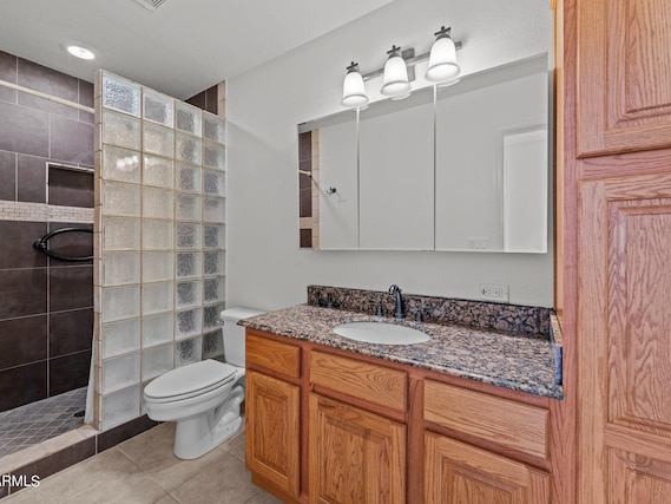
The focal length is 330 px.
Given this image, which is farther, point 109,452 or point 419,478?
point 109,452

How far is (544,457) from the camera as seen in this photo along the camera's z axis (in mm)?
870

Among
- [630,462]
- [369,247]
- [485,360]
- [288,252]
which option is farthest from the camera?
[288,252]

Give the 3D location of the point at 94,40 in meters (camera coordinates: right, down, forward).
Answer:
(-1.48, -1.30, 2.02)

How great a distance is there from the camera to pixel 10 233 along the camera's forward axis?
220 cm

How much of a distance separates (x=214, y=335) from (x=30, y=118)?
6.48 ft

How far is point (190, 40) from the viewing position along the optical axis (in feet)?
6.67

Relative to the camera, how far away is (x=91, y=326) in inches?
103

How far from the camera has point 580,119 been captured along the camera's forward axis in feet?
2.64

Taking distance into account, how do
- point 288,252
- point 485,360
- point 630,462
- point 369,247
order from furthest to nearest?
point 288,252, point 369,247, point 485,360, point 630,462

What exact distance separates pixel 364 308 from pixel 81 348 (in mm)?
2325

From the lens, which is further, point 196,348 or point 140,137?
point 196,348

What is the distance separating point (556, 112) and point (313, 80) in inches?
53.4

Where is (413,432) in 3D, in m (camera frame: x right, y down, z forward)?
(0.26, 0.59, 1.09)

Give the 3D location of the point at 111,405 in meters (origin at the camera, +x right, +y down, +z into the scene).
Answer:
(-1.30, 0.89, 1.91)

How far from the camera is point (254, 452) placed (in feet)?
5.06

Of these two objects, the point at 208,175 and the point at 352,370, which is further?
the point at 208,175

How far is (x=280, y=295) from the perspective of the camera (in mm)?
2239

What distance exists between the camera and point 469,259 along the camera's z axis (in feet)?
5.02

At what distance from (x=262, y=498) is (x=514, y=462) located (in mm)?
1183

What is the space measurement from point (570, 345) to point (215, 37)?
7.67ft

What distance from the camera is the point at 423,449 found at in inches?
41.7

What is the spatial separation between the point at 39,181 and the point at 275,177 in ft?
5.54
